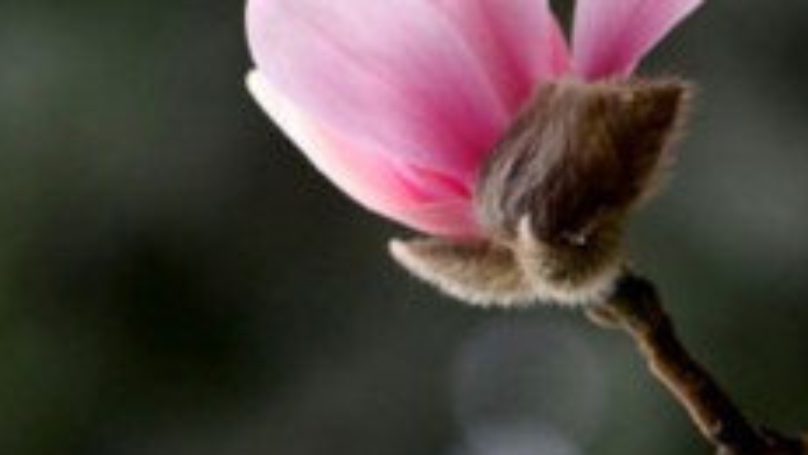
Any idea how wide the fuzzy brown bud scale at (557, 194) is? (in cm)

Around 2.0 centimetres across.

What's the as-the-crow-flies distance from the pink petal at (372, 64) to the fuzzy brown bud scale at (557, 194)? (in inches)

approx 1.1 inches

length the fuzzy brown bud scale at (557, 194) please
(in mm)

I'd put the fuzzy brown bud scale at (557, 194) at 36 millimetres.

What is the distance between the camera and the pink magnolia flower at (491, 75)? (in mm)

About 544 millimetres.

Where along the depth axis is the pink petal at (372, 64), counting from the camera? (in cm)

Its depth is about 53.3 centimetres.

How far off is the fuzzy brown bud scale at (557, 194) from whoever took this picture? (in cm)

It's 52.7 centimetres away.

